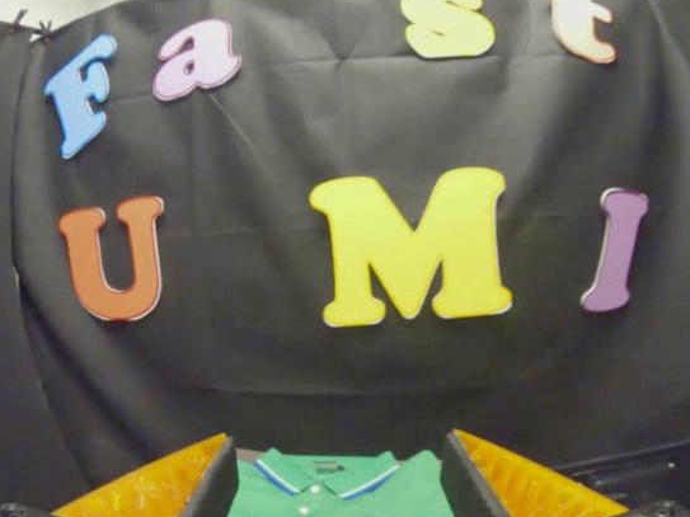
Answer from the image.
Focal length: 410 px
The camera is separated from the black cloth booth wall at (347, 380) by 80 centimetres.
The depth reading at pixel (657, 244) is 72 centimetres.
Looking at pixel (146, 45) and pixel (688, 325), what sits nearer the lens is pixel (688, 325).
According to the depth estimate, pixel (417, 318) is 77 centimetres from the camera.
